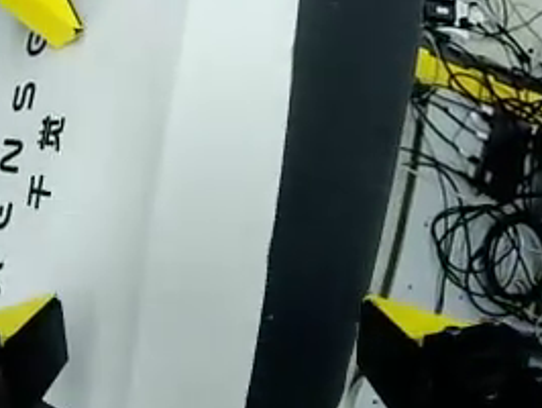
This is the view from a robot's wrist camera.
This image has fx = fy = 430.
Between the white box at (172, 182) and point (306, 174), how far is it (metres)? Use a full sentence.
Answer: The real-world distance between point (306, 174) and the white box at (172, 182) is approximately 0.115 m.
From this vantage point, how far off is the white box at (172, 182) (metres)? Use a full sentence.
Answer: The white box at (172, 182) appears at a camera distance of 0.134 m.
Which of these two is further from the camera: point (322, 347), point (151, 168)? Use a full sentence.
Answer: From the camera's viewpoint, the farther of point (322, 347) and point (151, 168) is point (322, 347).
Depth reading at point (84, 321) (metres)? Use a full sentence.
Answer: From the viewpoint of this photo, point (84, 321) is 0.138 m away.
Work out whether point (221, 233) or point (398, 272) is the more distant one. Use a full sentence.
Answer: Of point (221, 233) and point (398, 272), the one farther from the camera is point (398, 272).
